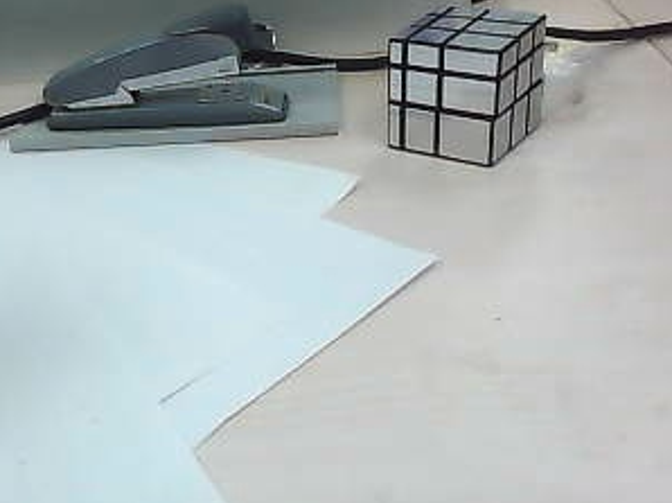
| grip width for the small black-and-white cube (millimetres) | 78 |
